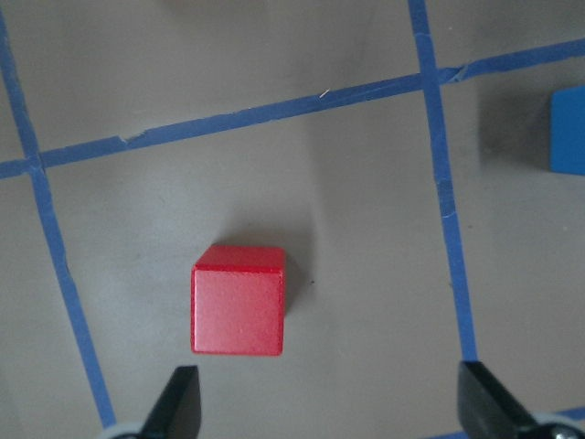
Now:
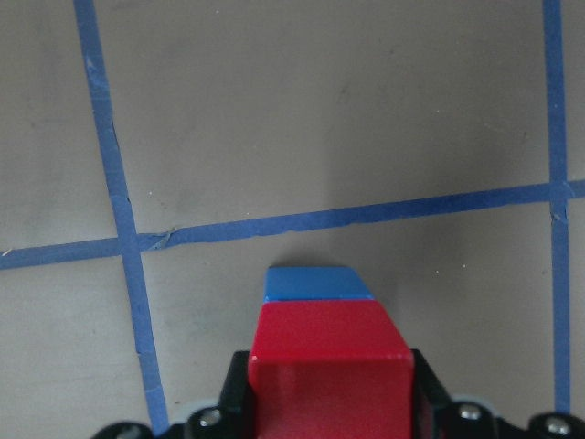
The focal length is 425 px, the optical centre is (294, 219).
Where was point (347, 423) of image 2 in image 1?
out of view
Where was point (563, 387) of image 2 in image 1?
out of view
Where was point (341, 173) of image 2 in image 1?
out of view
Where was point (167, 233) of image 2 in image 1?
[464, 65]
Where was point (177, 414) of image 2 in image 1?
[470, 238]
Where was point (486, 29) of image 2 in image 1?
out of view
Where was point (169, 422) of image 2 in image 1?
[462, 244]
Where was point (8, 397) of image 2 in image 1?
[320, 231]
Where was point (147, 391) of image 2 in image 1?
[443, 218]
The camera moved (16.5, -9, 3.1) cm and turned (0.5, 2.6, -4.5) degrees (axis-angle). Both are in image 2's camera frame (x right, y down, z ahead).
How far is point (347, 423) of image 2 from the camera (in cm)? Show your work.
Same point in image 1: out of view, so can't triangulate
Depth by eye ≈ 13.1 cm
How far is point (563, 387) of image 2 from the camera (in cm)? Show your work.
Same point in image 1: out of view, so can't triangulate
Depth by eye ≈ 25.3 cm
